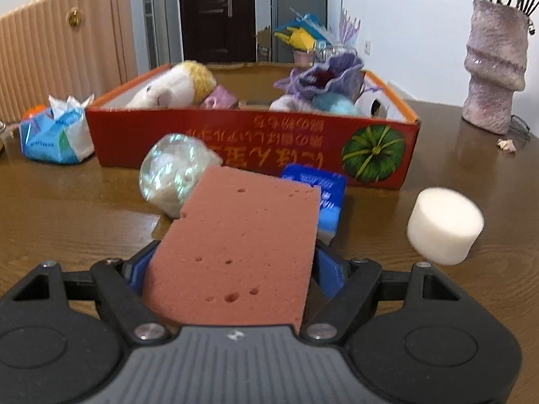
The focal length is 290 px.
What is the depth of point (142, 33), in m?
2.95
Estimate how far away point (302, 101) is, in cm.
31.4
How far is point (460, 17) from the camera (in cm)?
63.1
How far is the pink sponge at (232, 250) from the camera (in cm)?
12.1
